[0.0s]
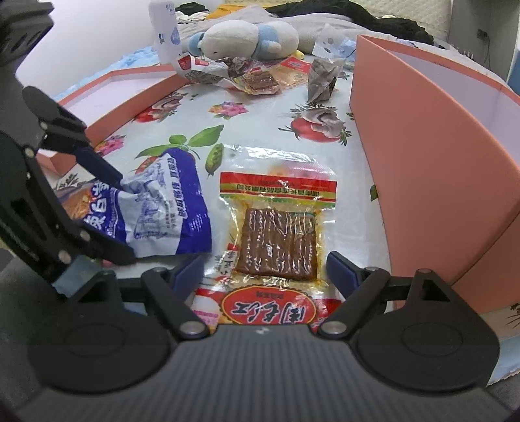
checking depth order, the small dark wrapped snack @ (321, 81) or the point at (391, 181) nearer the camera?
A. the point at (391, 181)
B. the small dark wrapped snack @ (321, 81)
A. the point at (391, 181)
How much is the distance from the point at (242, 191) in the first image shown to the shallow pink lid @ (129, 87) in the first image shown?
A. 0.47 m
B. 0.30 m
A. 0.47 m
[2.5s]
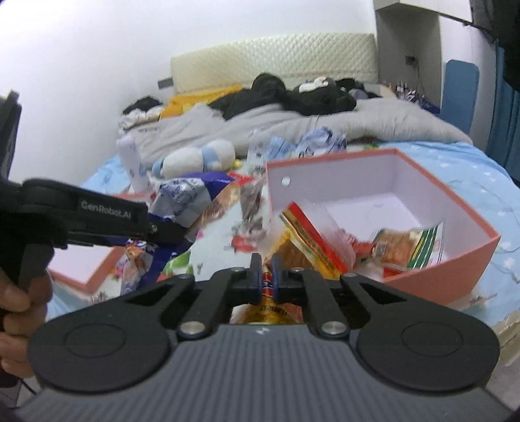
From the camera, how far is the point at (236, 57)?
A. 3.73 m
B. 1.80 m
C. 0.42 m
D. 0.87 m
B. 1.80 m
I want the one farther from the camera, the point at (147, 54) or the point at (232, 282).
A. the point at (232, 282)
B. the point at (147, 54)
B. the point at (147, 54)
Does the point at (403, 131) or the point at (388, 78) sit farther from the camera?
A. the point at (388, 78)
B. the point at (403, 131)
A. the point at (388, 78)
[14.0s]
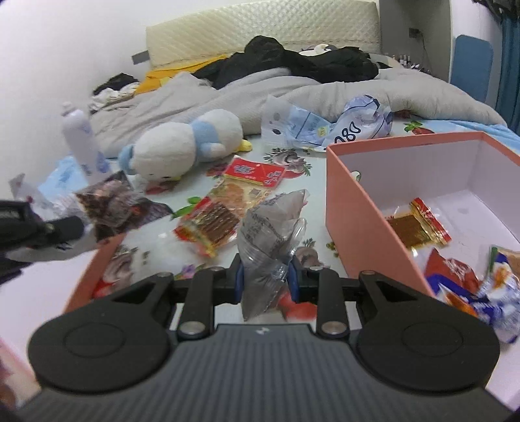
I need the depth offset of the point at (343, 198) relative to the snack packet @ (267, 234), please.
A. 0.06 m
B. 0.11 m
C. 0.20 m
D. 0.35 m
B. 0.11 m
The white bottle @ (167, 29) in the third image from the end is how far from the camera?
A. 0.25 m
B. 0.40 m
B. 0.40 m
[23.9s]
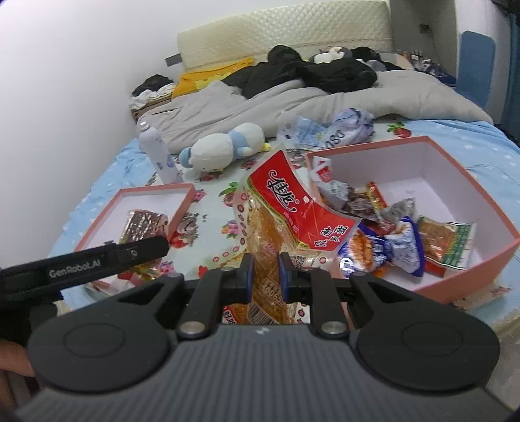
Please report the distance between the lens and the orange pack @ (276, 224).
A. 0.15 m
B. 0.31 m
A. 0.15 m
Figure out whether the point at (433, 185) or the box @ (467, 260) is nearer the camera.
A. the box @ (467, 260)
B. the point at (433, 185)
A. the box @ (467, 260)
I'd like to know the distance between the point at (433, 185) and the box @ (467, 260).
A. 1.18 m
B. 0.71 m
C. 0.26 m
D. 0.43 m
C. 0.26 m
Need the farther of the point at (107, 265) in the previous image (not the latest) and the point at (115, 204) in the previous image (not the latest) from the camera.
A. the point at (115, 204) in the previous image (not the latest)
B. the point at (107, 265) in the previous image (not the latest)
B. the point at (107, 265) in the previous image (not the latest)
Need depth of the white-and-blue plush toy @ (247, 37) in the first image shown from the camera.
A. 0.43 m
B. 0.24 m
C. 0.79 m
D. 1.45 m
A. 0.43 m
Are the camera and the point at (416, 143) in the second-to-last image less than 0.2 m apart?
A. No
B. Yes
A. No
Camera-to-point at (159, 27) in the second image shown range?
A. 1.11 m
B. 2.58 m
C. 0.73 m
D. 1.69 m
D. 1.69 m
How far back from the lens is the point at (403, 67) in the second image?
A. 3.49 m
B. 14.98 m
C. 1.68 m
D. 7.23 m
C. 1.68 m
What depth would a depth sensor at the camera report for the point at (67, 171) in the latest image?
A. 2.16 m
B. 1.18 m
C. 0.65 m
B. 1.18 m
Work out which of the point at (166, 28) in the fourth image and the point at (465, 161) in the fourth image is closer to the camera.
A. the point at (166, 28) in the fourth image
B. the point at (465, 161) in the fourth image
B. the point at (465, 161) in the fourth image
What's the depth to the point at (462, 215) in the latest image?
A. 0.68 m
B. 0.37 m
B. 0.37 m
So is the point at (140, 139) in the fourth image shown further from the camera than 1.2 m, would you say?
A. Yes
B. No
B. No
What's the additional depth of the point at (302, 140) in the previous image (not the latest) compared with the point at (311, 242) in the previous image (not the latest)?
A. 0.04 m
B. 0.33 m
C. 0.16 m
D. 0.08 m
C. 0.16 m
